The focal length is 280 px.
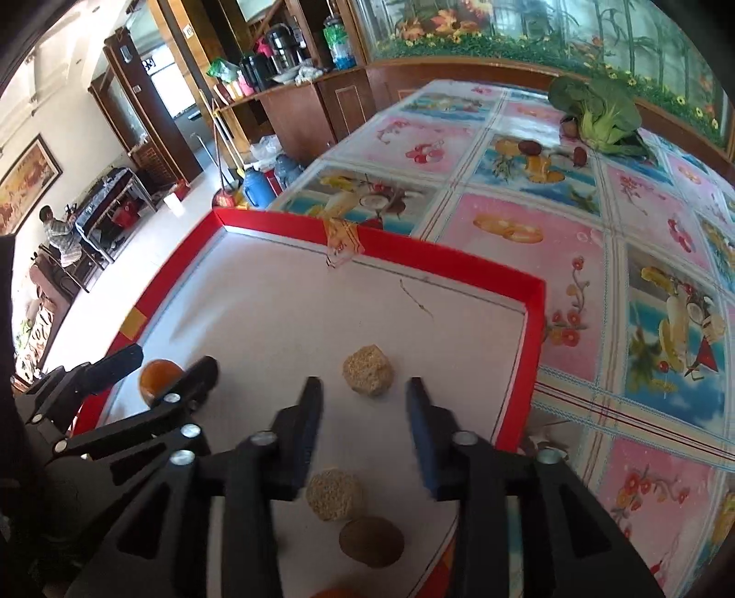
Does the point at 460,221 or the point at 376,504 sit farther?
the point at 460,221

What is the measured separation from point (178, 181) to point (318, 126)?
2724 mm

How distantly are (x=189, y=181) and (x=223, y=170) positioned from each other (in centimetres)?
131.5

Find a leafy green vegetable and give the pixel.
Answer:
(597,115)

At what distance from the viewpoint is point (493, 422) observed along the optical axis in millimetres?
114

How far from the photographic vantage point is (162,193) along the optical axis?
2.913m

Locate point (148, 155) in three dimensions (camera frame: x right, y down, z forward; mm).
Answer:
(-2856, -2061, 2487)

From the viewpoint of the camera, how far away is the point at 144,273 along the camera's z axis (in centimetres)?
182.8

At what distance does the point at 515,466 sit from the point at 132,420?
0.141m

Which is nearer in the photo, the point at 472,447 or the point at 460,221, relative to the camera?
the point at 472,447

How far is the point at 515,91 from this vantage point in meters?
0.346

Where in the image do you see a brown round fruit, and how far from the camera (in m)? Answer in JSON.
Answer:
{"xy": [372, 541], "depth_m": 0.082}

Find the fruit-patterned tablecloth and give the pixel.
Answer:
[643, 230]

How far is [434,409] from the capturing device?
96 mm

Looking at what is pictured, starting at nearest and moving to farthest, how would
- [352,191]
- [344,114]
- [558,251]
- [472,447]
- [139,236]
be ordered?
[472,447] < [558,251] < [352,191] < [344,114] < [139,236]

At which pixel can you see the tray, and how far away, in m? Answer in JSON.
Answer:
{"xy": [414, 249], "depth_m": 0.153}

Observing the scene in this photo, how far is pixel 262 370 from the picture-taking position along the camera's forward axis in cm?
15.2

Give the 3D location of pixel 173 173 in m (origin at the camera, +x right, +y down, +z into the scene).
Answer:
(-2.391, -1.723, 2.645)

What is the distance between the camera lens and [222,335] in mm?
172

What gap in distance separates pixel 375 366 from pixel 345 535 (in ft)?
0.251

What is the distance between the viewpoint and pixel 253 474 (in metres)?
0.061
